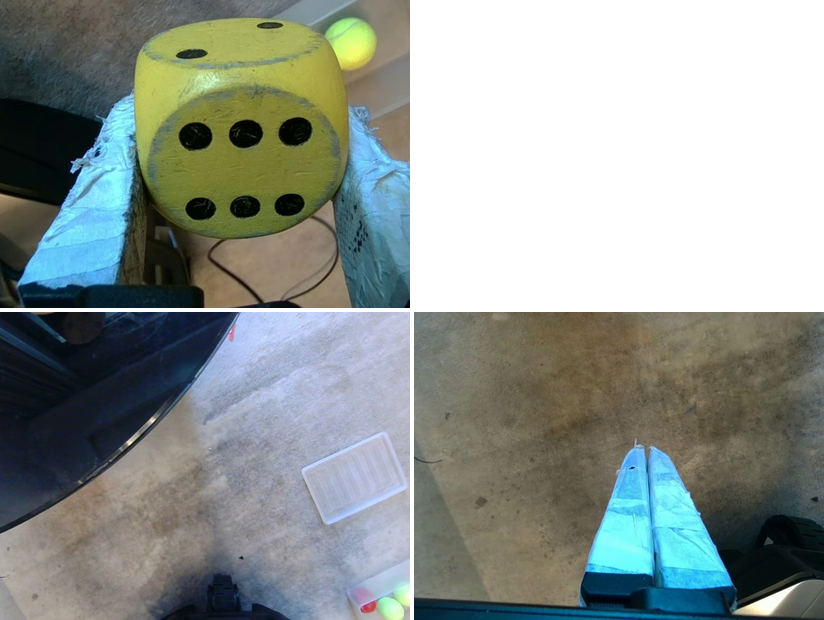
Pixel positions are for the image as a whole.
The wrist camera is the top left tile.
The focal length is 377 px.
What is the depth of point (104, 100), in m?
0.54
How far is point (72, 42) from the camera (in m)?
0.48
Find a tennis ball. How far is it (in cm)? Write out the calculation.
Pixel: (351, 43)
Edge pixels: (342, 19), (365, 65)
Apparent size = √((365 − 342)² + (65 − 19)²) = 51 px
True size ≈ 6.7 cm
Distance from the camera = focal length × true size / apparent size = 377 × 6.7 / 51 = 49.5 cm
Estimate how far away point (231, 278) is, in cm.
83.8
